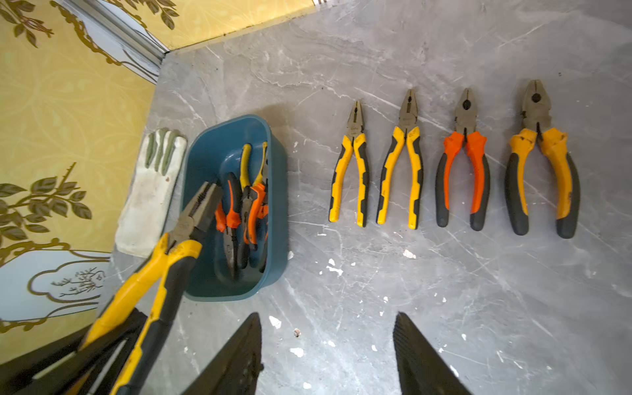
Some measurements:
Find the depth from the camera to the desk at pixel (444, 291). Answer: about 10.0 in
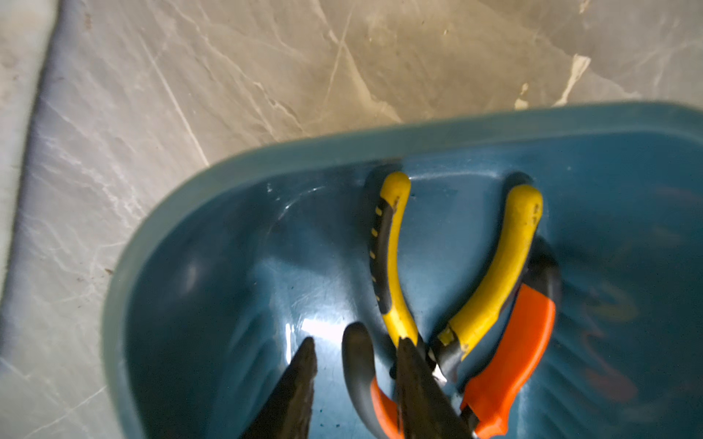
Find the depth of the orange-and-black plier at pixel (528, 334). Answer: about 4.6 in
